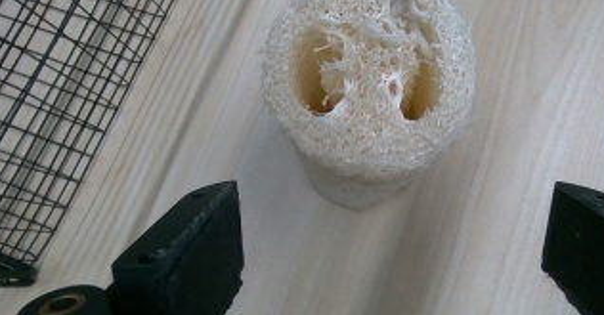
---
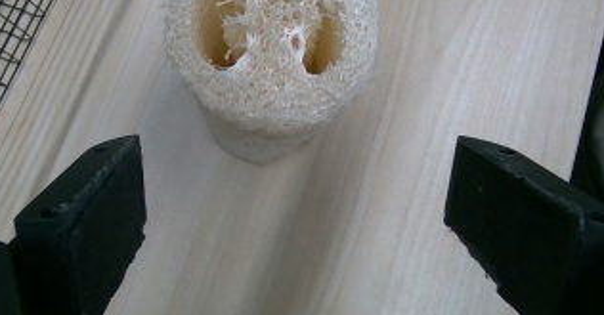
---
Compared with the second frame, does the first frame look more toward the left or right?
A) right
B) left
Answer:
B)
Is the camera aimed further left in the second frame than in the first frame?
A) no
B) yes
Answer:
A)
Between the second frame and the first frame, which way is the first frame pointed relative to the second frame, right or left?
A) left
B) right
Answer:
A)
